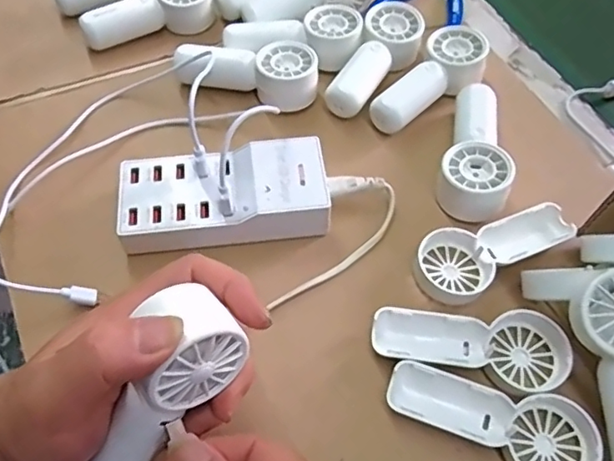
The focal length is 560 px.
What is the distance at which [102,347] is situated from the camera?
0.687ft

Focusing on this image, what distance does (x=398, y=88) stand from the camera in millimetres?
419

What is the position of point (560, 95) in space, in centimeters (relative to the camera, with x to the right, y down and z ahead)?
(20.6, -11.0, 45.6)

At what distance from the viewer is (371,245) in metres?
0.37

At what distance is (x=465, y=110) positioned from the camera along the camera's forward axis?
0.41 metres

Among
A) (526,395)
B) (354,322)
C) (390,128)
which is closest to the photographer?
(526,395)

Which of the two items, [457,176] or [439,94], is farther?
[439,94]

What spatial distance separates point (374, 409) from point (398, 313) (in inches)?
2.25

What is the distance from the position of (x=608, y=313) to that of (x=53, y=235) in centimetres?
34.1

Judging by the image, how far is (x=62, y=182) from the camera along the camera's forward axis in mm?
383

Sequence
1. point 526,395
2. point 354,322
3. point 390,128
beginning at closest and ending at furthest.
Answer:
point 526,395
point 354,322
point 390,128

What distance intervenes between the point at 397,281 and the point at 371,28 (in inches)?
8.36

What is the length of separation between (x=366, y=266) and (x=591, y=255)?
13.6 centimetres

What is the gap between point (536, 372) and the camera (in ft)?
1.08

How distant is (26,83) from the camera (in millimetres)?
440

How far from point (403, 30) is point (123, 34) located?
0.751ft

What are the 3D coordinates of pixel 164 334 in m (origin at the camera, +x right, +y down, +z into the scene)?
(-0.055, 0.040, 0.216)

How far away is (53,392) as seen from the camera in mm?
211

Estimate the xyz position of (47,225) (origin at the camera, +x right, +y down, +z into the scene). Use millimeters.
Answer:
(-173, -3, 375)

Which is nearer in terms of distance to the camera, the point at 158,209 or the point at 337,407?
the point at 337,407

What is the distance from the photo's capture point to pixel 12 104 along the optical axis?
0.43 metres

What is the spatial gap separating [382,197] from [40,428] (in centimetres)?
25.2

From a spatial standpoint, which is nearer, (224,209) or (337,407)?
(337,407)
